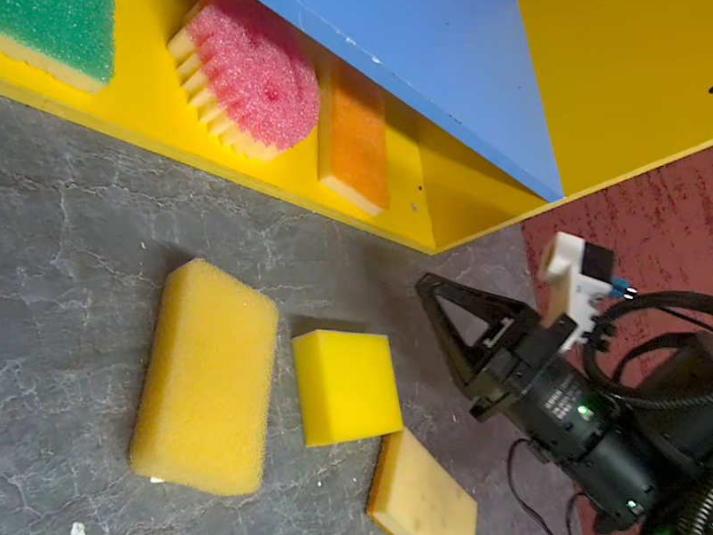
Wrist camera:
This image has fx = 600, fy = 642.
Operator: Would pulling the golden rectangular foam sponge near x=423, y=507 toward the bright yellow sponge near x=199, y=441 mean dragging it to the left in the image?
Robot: yes
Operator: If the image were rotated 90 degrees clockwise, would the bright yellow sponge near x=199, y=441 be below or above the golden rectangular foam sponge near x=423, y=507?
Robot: above
